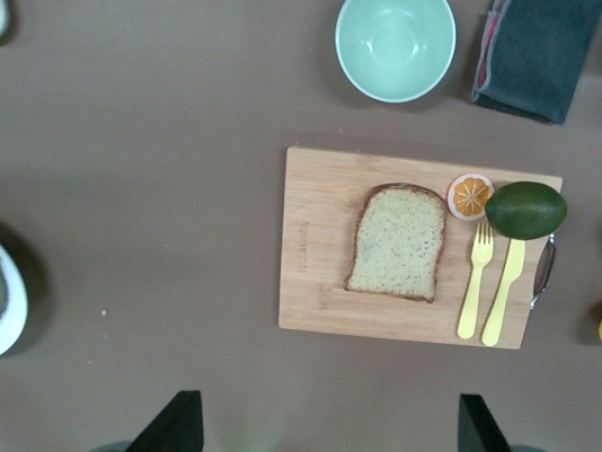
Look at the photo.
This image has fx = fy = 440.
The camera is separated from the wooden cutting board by five hundred seventeen millimetres.
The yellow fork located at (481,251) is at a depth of five hundred thirty-four millimetres.
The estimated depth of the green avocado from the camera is four hundred sixty-eight millimetres.
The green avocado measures eighty-five millimetres across.
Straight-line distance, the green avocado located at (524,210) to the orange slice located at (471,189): seventy-one millimetres.
